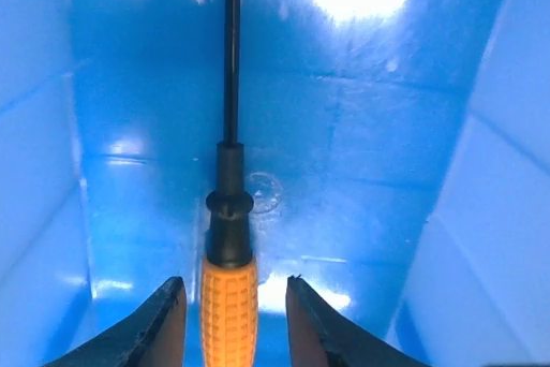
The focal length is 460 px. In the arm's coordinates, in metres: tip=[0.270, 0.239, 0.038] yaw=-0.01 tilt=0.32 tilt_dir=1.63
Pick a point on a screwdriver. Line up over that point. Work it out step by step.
Screwdriver: at (227, 321)
Going straight down, the gripper lands at: (239, 267)
Gap right in the image ≈ -0.004 m
Gap up in the image ≈ -0.021 m
Image right, in the arm's axes = (cos(yaw), sin(yaw)) = (cos(-0.01), sin(-0.01)) = (1.000, -0.010)
Image up, in the arm's axes = (-sin(yaw), cos(yaw)) = (0.010, 1.000)
Move = gap right * image right + gap up * image up = -0.004 * (1.000, -0.010) + (-0.021) * (0.010, 1.000) = (-0.004, -0.021) m
New position = tip + move = (0.270, 0.239) + (-0.004, -0.021) = (0.266, 0.218) m
Distance to move = sqrt((-0.004)^2 + (-0.021)^2) = 0.021 m
Lined up before the move (within 0.02 m)? 0.021 >= 0.02, so no
